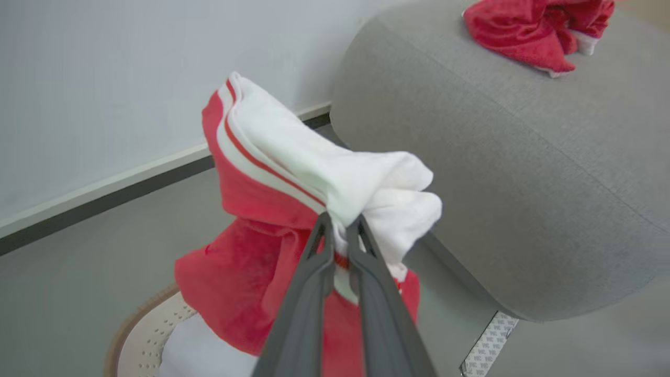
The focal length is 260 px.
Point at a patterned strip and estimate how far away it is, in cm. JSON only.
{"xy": [487, 345], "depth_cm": 47.5}
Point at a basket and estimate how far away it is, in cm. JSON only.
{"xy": [142, 335], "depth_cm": 29.0}
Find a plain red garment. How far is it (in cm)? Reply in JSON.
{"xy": [528, 28], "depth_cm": 32.0}
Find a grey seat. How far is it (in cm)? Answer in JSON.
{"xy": [502, 157], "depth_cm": 32.0}
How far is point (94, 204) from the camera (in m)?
0.468
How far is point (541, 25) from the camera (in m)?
0.330
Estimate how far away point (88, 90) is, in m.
0.346
